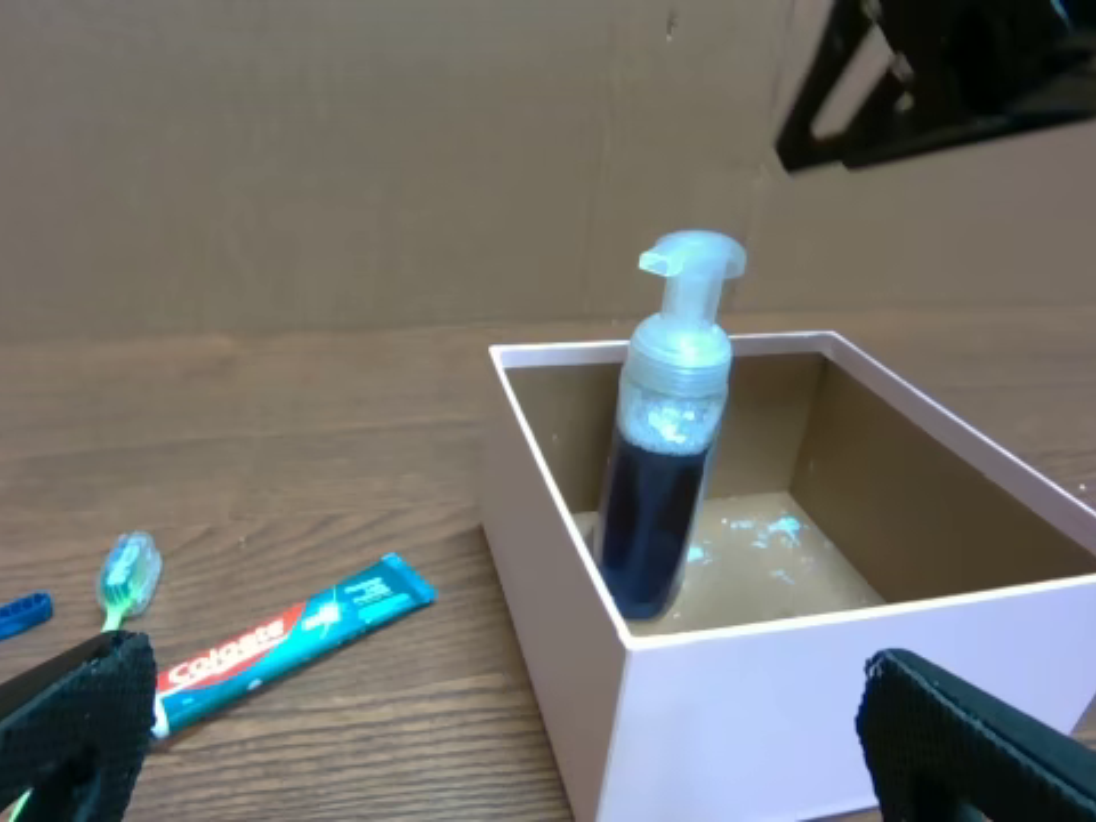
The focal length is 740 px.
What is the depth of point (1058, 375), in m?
0.584
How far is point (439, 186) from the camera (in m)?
0.568
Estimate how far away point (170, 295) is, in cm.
56.7
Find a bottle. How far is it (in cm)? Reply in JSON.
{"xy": [667, 434], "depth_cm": 29.1}
